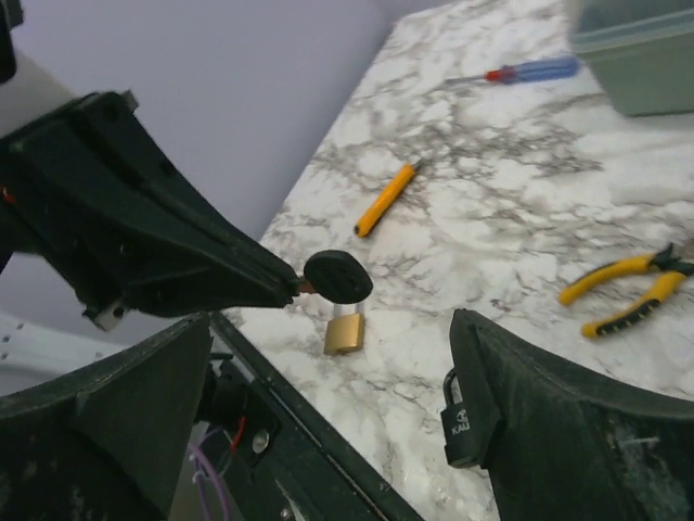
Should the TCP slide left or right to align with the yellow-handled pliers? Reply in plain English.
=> Right, I think.
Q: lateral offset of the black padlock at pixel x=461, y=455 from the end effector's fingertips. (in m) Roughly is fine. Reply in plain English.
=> That's 0.10 m to the right.
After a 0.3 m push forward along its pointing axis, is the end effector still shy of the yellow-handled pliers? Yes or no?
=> No.
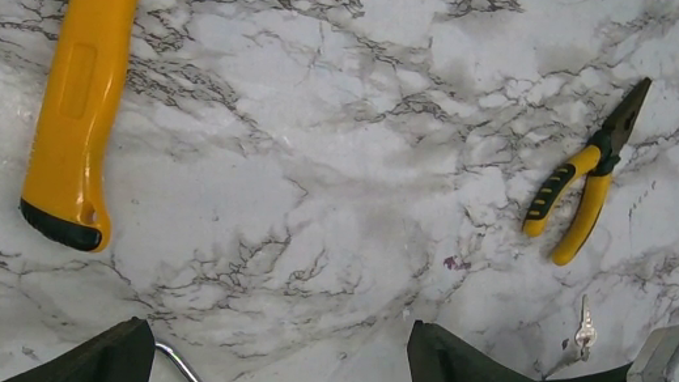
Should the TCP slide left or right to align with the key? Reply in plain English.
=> Right, I think.
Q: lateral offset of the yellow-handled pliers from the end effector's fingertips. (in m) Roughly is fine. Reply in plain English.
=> That's 0.22 m to the right.
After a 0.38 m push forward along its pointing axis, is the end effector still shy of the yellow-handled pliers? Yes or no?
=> No.
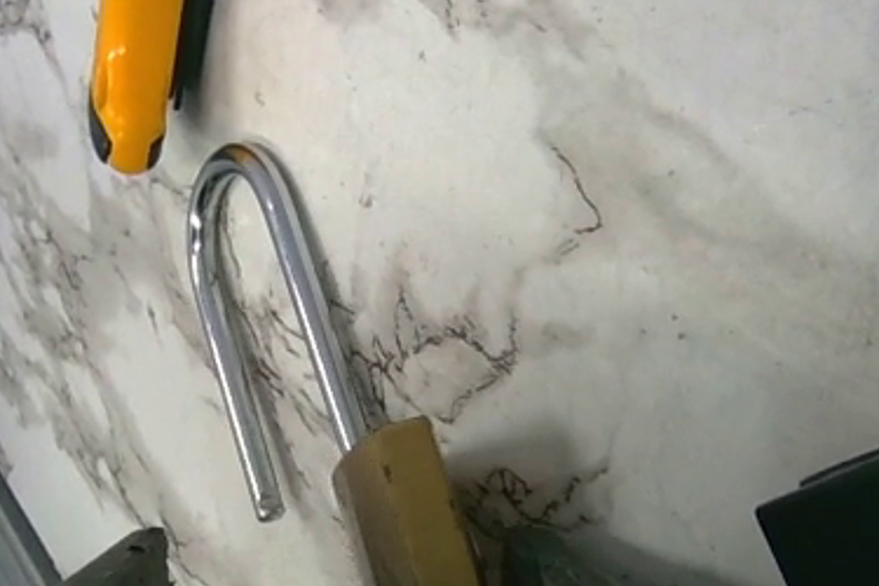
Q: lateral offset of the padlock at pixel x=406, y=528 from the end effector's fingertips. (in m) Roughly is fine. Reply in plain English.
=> That's 0.01 m to the right.
